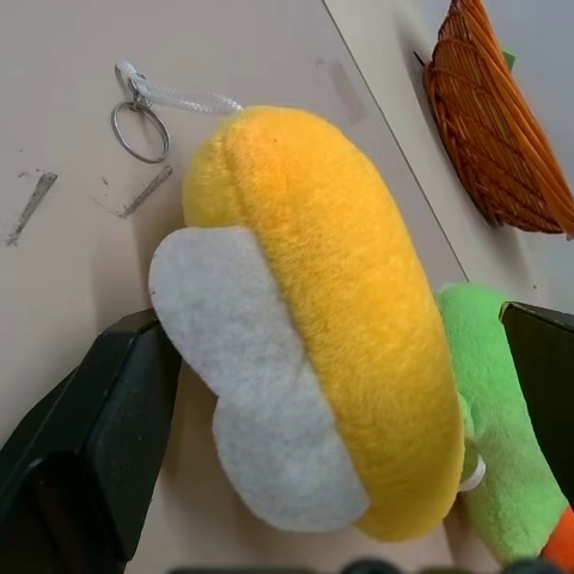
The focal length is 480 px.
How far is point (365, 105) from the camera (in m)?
0.316
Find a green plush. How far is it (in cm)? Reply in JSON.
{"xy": [517, 505], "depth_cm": 16.0}
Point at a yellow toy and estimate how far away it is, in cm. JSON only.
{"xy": [292, 293], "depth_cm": 8.9}
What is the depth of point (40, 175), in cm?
10.8
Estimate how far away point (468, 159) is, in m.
0.435
